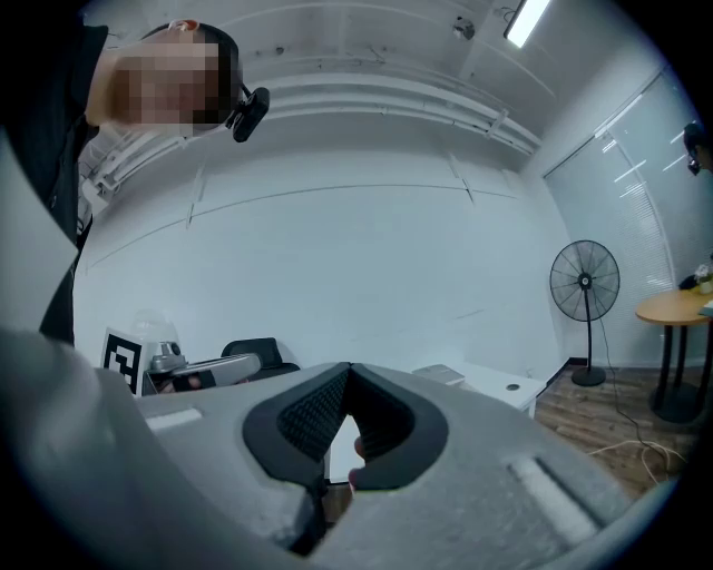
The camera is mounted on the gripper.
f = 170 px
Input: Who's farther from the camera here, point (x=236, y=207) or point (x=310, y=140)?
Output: Point (x=310, y=140) is further.
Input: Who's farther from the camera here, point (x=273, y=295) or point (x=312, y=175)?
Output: Point (x=312, y=175) is further.
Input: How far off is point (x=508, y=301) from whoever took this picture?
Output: Point (x=508, y=301) sits about 1036 mm away.
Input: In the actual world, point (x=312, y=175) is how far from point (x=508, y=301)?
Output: About 1763 mm apart.
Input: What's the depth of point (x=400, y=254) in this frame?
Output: Roughly 1025 mm.
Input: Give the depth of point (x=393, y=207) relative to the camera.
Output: 1071 mm from the camera.
